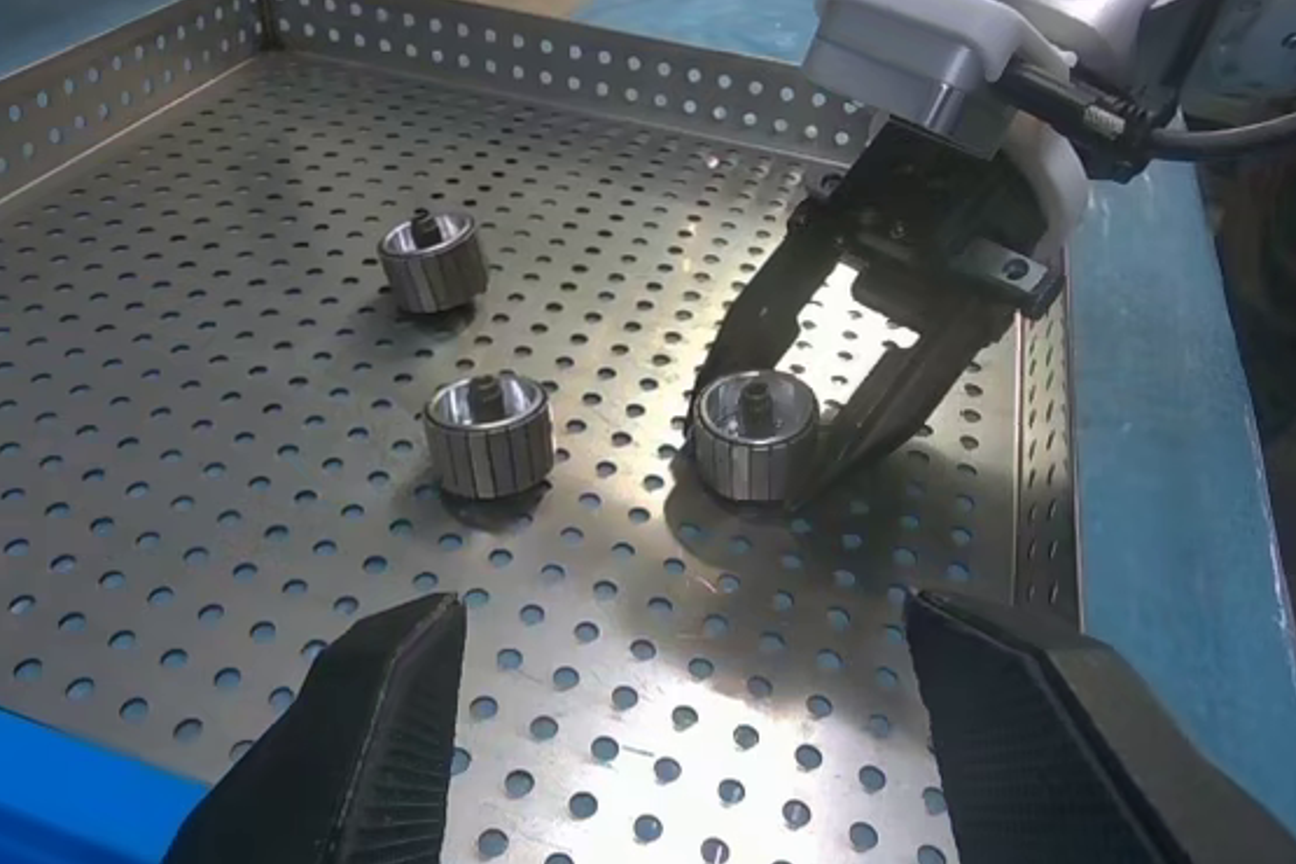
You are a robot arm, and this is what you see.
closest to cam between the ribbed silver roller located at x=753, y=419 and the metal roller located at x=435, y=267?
The ribbed silver roller
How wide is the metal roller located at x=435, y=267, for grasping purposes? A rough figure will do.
3 centimetres
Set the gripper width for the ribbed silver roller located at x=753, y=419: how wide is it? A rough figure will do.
3 centimetres
